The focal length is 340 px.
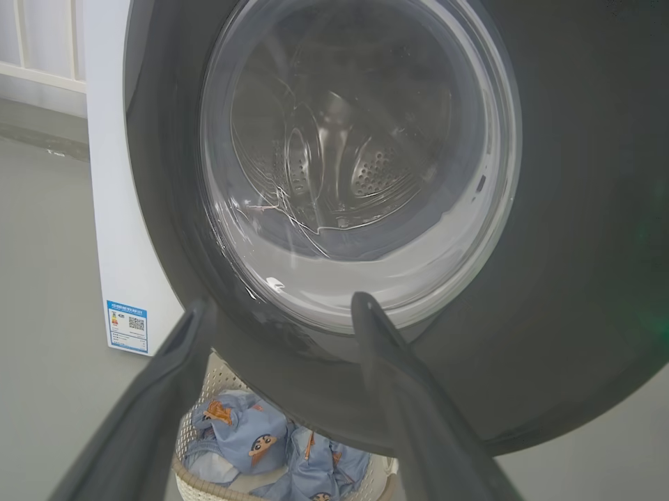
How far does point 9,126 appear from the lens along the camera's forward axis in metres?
1.090

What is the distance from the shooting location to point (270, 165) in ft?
1.444

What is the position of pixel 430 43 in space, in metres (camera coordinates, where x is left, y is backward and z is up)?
(-0.099, -0.364, 0.215)

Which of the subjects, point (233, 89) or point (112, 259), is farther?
point (112, 259)

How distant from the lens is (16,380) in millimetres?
489

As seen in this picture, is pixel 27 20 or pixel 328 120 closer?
pixel 328 120

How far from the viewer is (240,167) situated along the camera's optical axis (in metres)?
0.427

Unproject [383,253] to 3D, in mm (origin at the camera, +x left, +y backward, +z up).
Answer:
(-66, -494, -4)

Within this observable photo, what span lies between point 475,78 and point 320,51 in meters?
0.168

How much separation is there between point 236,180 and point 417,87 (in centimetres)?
24.0

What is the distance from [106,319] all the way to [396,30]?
58.2 centimetres

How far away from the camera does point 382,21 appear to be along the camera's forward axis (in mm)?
347

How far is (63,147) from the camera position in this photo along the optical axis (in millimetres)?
1130

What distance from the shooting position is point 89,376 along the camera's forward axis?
1.769ft

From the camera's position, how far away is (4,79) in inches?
44.80

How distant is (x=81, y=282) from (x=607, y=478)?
3.698 ft

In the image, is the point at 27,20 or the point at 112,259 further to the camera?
the point at 27,20
